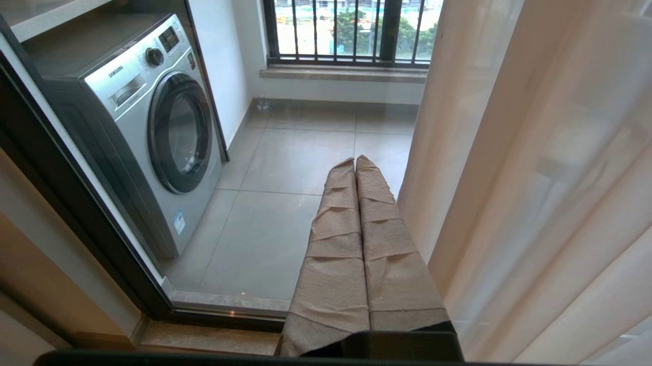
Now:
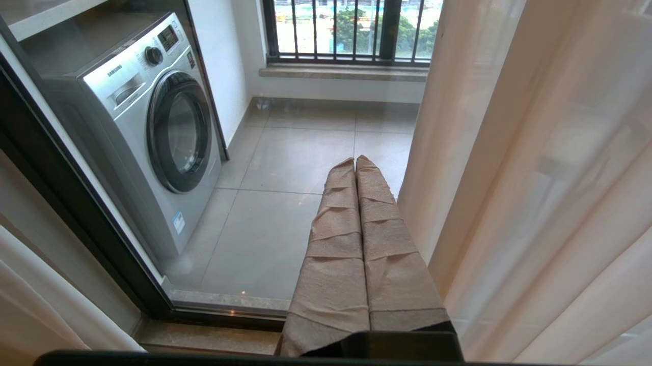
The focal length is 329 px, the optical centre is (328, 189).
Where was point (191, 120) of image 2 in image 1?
[191, 121]
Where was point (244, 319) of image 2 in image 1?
[244, 320]
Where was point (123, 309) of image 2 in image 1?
[123, 310]
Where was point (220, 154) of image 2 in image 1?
[221, 155]
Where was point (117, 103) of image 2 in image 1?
[118, 104]
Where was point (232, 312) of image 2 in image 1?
[232, 313]
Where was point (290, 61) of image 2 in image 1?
[291, 62]
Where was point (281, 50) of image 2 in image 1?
[281, 51]
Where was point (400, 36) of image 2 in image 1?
[400, 38]
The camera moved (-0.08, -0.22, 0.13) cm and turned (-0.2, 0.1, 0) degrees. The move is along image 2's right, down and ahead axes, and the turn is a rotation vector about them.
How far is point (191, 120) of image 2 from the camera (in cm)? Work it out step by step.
In image 1: (191, 121)
Lens distortion: small
Corrected for the turn = (191, 121) rotated by (0.2, -0.1, 0) degrees = (190, 120)
Disparity in x = 190 − 191 = -1 px, too small to triangulate
Depth by eye ≈ 124.4 cm
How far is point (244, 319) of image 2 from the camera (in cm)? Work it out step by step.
In image 1: (244, 320)
Lens distortion: small
Corrected for the turn = (244, 320) rotated by (0.2, -0.1, 0) degrees = (244, 319)
Disparity in x = 244 − 244 = 0 px, too small to triangulate
Depth by eye ≈ 109.3 cm
